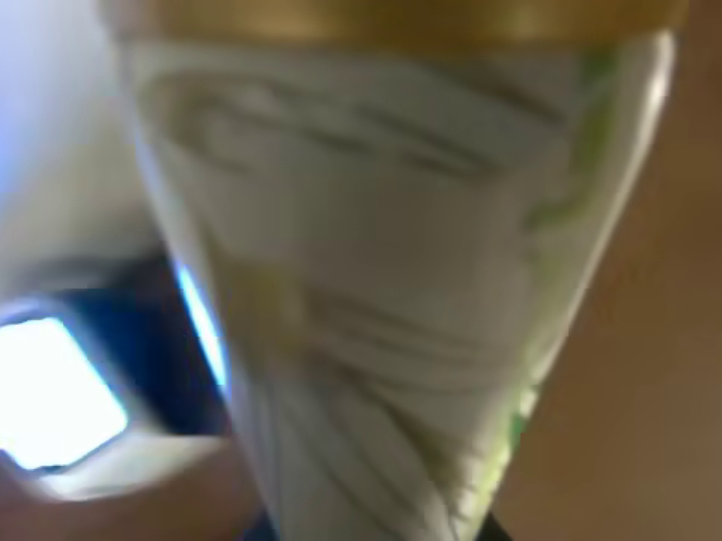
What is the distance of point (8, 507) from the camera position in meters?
0.391

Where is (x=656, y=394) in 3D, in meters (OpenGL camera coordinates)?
(0.138, -0.058, -0.224)

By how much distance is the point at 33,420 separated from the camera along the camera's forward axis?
282 millimetres

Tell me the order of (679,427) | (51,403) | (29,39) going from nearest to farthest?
(29,39)
(679,427)
(51,403)

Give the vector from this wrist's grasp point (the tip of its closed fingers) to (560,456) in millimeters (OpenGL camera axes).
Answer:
(97, -57, -143)

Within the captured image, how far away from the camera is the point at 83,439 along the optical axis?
272 millimetres

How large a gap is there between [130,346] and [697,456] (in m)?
0.305

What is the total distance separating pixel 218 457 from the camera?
316mm

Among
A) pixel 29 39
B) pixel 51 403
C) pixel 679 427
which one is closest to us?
pixel 29 39

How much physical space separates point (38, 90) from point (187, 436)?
0.663 feet

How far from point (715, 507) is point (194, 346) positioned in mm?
299

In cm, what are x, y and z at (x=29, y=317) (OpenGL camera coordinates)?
(-18.0, -2.6, -26.6)

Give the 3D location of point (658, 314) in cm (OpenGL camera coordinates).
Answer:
(14.0, -2.1, -22.6)

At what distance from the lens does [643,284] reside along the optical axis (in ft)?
0.751

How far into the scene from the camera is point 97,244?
0.340 meters

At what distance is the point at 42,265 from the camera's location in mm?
333

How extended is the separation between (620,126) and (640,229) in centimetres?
5.0

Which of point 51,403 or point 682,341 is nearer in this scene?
point 682,341

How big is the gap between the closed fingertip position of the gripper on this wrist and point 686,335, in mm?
195

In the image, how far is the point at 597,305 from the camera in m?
0.236

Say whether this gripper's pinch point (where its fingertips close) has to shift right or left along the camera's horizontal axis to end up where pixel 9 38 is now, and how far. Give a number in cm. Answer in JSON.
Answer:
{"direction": "left", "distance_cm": 13.8}

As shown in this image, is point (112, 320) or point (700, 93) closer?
point (700, 93)

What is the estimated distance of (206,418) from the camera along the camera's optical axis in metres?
0.316

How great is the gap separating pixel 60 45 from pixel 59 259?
0.179m

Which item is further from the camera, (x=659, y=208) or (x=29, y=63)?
(x=659, y=208)

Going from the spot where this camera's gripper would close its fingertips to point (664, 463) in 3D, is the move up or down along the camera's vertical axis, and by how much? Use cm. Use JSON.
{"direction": "down", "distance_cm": 5.5}

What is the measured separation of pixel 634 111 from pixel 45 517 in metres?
0.478
